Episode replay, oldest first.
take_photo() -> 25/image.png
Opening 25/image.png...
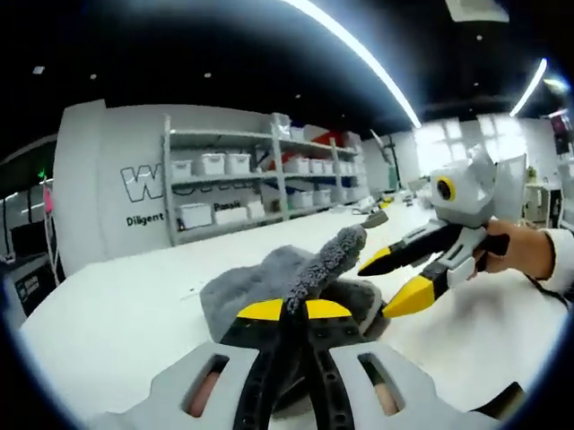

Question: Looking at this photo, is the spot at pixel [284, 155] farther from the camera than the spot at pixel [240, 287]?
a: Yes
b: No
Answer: a: Yes

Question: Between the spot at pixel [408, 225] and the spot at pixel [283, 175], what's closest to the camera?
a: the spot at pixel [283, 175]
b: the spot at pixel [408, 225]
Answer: b: the spot at pixel [408, 225]

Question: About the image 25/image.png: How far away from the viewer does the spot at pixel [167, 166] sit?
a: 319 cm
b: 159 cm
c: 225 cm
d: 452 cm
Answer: b: 159 cm

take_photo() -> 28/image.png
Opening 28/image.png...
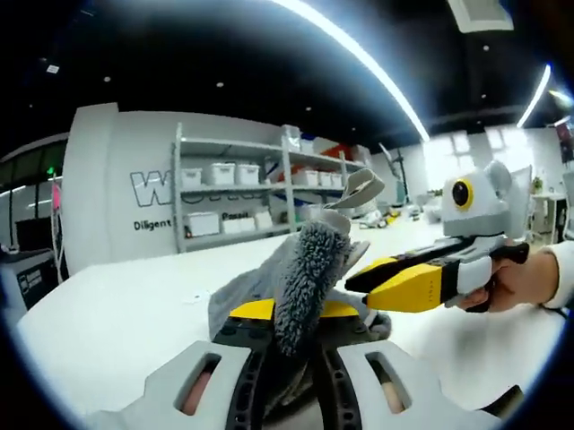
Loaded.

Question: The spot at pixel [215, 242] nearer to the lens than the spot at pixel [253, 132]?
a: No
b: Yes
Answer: b: Yes

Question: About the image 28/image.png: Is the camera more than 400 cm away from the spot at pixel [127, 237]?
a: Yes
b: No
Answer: b: No

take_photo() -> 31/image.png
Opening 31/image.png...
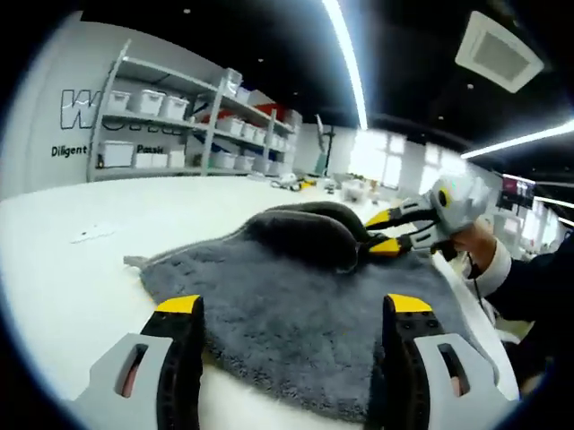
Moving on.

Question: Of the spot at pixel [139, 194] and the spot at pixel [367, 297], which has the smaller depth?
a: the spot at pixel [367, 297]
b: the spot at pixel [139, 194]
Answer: a: the spot at pixel [367, 297]

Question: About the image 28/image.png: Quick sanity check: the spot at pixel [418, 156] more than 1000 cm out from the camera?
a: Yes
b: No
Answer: b: No

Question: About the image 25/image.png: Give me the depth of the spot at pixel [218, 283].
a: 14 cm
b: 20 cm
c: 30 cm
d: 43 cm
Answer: b: 20 cm

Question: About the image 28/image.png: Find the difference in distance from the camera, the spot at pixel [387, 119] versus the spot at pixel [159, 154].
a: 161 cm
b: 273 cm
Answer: a: 161 cm

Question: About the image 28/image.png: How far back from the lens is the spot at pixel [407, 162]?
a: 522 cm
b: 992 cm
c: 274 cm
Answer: a: 522 cm

